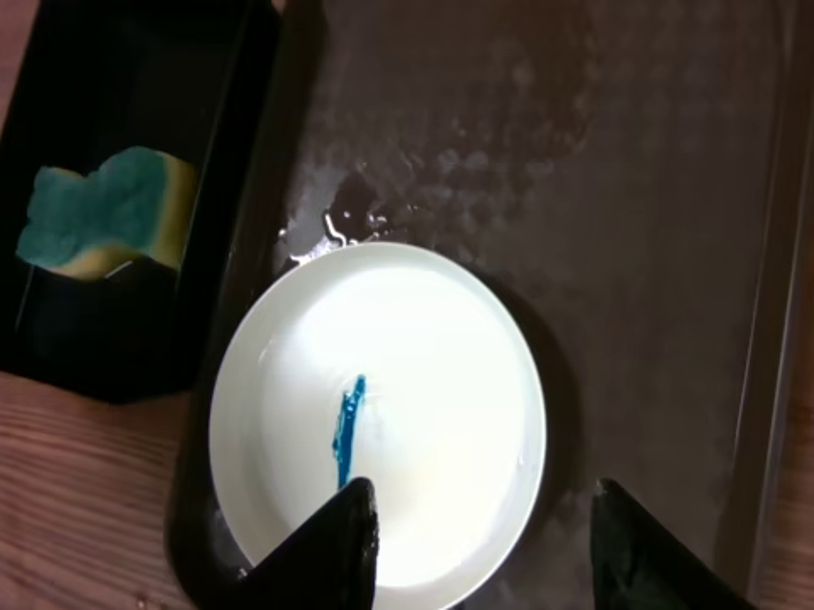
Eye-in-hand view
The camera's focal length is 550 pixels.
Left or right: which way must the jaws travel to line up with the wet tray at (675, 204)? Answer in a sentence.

For alignment with the wet tray at (675, 204), the direction of travel is right.

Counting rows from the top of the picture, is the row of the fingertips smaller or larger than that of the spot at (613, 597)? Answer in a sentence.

The row number is smaller for the fingertips.

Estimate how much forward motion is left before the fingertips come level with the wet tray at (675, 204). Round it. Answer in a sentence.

The along-axis distance from the fingertips to the wet tray at (675, 204) works out to 0.19 m.

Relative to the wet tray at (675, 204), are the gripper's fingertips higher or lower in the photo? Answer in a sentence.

The gripper's fingertips are lower in the photo.

